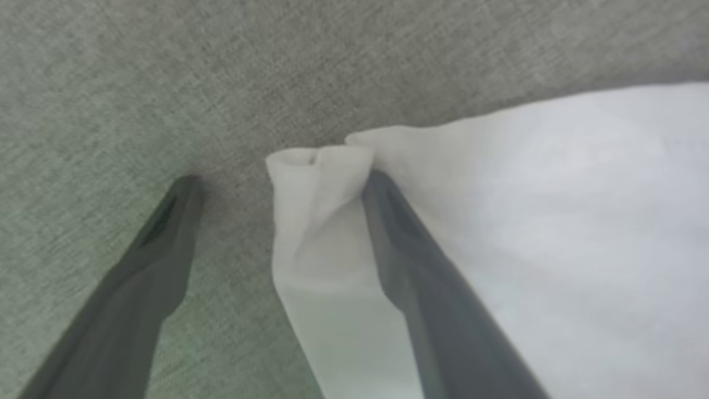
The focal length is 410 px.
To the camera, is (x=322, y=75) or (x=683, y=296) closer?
(x=322, y=75)

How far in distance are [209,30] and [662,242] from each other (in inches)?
4.60

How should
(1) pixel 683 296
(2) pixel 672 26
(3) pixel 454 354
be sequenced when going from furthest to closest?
(1) pixel 683 296 > (2) pixel 672 26 > (3) pixel 454 354

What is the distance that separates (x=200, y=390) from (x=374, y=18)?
0.333 feet

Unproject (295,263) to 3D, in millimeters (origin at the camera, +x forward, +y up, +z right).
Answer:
(98, -15, -14)

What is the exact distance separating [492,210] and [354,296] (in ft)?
0.124

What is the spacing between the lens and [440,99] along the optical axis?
8.9 cm

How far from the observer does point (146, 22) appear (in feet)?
0.253

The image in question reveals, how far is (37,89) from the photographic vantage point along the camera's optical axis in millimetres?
79

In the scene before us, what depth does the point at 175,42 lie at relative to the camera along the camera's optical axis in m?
0.079

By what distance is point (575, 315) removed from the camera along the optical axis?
10.8cm

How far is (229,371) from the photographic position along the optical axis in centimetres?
10.6

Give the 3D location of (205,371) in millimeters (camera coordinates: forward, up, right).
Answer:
(105, -45, -38)

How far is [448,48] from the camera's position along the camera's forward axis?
0.086m

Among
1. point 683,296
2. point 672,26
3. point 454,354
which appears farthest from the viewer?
point 683,296

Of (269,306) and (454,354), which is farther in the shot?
(269,306)

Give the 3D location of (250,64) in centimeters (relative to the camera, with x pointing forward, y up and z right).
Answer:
(8.2, 2.9, -2.2)

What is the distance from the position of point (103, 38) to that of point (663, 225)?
0.135 meters

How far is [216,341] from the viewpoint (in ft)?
0.337

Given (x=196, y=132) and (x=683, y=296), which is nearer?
(x=196, y=132)

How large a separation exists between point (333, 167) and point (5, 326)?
0.093m

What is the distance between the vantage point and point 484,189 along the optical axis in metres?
0.095

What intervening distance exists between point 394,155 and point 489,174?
0.021 m
